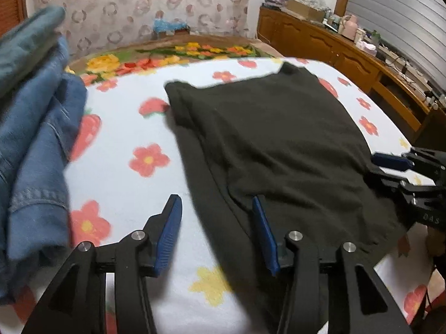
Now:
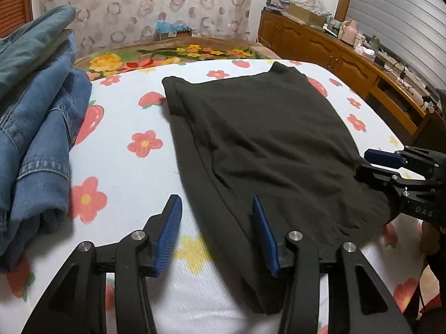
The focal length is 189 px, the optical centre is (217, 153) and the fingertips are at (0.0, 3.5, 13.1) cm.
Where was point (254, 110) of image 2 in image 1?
[268, 118]
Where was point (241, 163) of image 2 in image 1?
[257, 181]
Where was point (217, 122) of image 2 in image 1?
[230, 135]
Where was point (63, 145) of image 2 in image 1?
[57, 167]
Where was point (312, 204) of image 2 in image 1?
[331, 222]
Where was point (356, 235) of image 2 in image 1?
[375, 252]
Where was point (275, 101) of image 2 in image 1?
[288, 106]
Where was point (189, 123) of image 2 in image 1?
[198, 137]
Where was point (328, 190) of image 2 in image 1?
[347, 205]
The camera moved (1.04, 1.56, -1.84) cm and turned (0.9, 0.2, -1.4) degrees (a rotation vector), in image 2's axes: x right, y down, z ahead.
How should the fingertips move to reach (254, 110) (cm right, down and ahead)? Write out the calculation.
In image 1: (268, 118)
Lens distortion: small
Corrected for the turn = (268, 118) rotated by (-0.9, -0.2, 1.4) degrees = (268, 122)
Disparity in x = 268 - 254 = 14 px
Pixels from centre = 268 - 217 = 51 px
Depth = (focal length * move right - pixels from centre * move ahead) / disparity = (189 * 1.04 - 51 * (-1.84)) / 14 = (196.56 - (-93.84)) / 14 = 290.4 / 14 = 20.7 cm
Right of the camera ≈ 4.3 cm
Down from the camera ≈ -4.9 cm
From the fingertips = (right, down, depth) - fingertips = (4.3, -4.9, 20.7) - (0.0, 3.5, 13.1) = (4.3, -8.4, 7.6) cm
Is that point where the fingertips would close? no
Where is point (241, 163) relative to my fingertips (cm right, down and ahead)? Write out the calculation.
In image 1: (257, 181)
Lens distortion: small
Corrected for the turn = (257, 181) rotated by (-0.9, -0.2, 1.4) degrees = (256, 185)
Disparity in y = 185 - 163 = 22 px
Pixels from centre = 185 - 153 = 32 px
Depth = (focal length * move down - pixels from centre * move ahead) / disparity = (189 * 1.56 - 32 * (-1.84)) / 22 = (294.84 - (-58.88)) / 22 = 353.72 / 22 = 16.1 cm
Right of the camera = (x - centre x) * depth / focal length = (241 - 217) * 16.1 / 189 = 2.0 cm
Down from the camera = (y - centre y) * depth / focal length = (163 - 153) * 16.1 / 189 = 0.9 cm
From the fingertips = (right, down, depth) - fingertips = (2.0, 0.9, 16.1) - (0.0, 3.5, 13.1) = (2.0, -2.6, 3.0) cm
Is that point where the fingertips would close? no
